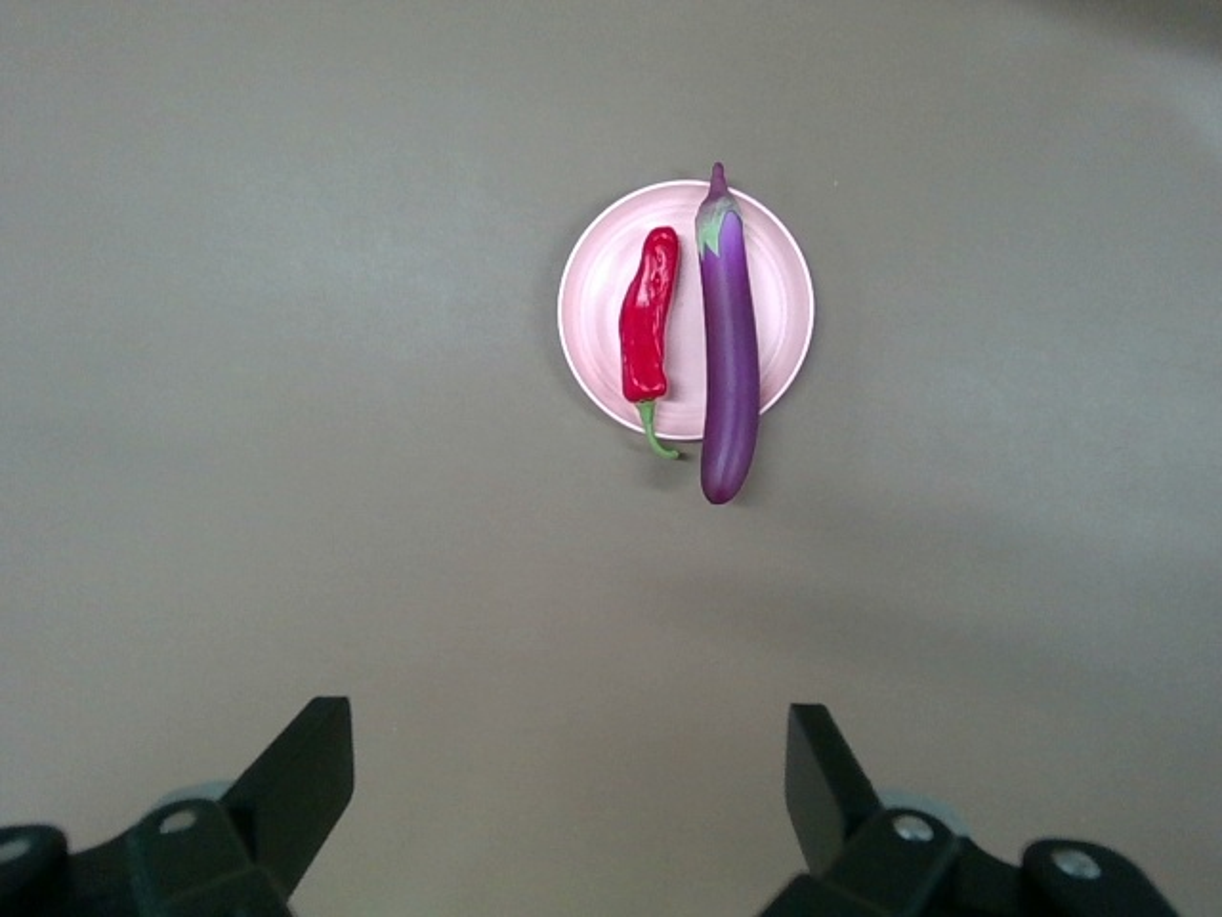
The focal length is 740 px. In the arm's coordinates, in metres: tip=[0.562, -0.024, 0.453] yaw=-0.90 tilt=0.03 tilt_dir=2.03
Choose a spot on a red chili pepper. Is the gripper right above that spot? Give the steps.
Red chili pepper: pixel (646, 304)
Going straight down, the gripper lands at: (619, 496)
Error right in the picture ~ 0.025 m
Error up in the picture ~ 0.151 m
Picture right, in the arm's axes = (cos(yaw), sin(yaw)) = (cos(-0.90), sin(-0.90)) = (0.622, -0.783)
Picture up, in the arm's axes = (-sin(yaw), cos(yaw)) = (0.783, 0.622)
Move = error right * picture right + error up * picture up = 0.025 * (0.622, -0.783) + 0.151 * (0.783, 0.622) = (0.134, 0.074) m
New position = tip + move = (0.562, -0.024) + (0.134, 0.074) = (0.696, 0.050) m
Distance to move = sqrt(0.134**2 + 0.074**2) = 0.153 m
Lined up (within 0.02 m)? 0.153 >= 0.02, so no
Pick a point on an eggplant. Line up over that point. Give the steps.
Eggplant: pixel (732, 344)
Going straight down, the gripper lands at: (619, 496)
Error right in the picture ~ 0.087 m
Error up in the picture ~ 0.117 m
Picture right, in the arm's axes = (cos(yaw), sin(yaw)) = (cos(-0.90), sin(-0.90)) = (0.622, -0.783)
Picture up, in the arm's axes = (-sin(yaw), cos(yaw)) = (0.783, 0.622)
Move = error right * picture right + error up * picture up = 0.087 * (0.622, -0.783) + 0.117 * (0.783, 0.622) = (0.146, 0.005) m
New position = tip + move = (0.562, -0.024) + (0.146, 0.005) = (0.708, -0.019) m
Distance to move = sqrt(0.146**2 + 0.005**2) = 0.146 m
Lined up to begin with (within 0.02 m)? 0.146 >= 0.02, so no
